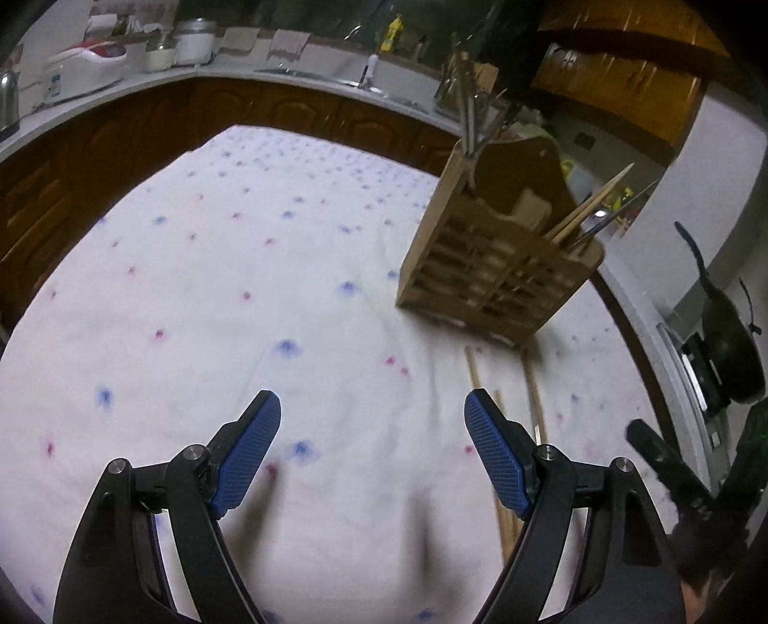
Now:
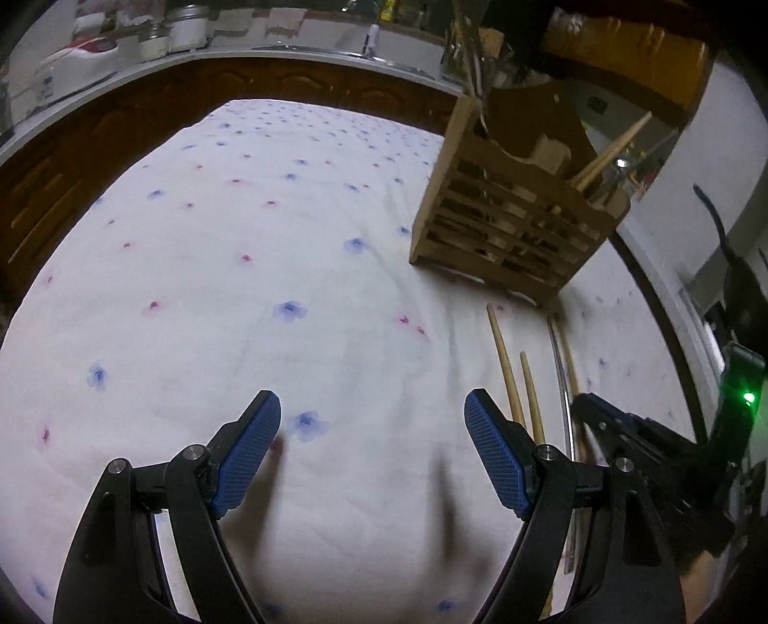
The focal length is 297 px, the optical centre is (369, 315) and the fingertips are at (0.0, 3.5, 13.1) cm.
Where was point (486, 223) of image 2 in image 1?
[468, 273]
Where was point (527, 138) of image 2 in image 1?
[512, 191]
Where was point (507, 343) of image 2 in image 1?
[484, 382]
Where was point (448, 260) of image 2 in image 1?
[432, 305]
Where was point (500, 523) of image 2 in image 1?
[473, 546]
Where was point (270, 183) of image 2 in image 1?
[268, 220]
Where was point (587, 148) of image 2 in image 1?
[567, 200]
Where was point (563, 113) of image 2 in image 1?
[548, 165]
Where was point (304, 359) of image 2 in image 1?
[299, 394]
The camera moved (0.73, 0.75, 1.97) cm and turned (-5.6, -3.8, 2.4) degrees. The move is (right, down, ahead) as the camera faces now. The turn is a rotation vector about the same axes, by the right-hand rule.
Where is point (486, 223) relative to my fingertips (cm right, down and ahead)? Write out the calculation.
Match in image 1: (468, 273)
Lens distortion: too large to triangulate
Estimated depth ≈ 19.6 cm
Right of the camera ≈ 8.5 cm
Down from the camera ≈ -6.6 cm
Offset = (right, down, depth) − fingertips = (8.5, -6.6, 19.6) − (0.0, 3.5, 13.1) = (8.5, -10.1, 6.5) cm
Between the fingers? no
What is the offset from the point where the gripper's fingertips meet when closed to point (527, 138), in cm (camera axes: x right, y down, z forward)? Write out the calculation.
Match in image 1: (512, 191)
Lens distortion: too large to triangulate
Estimated depth ≈ 18.3 cm
Right of the camera ≈ 12.8 cm
Down from the camera ≈ -14.3 cm
Offset = (right, down, depth) − fingertips = (12.8, -14.3, 18.3) − (0.0, 3.5, 13.1) = (12.8, -17.8, 5.2) cm
Between the fingers? no
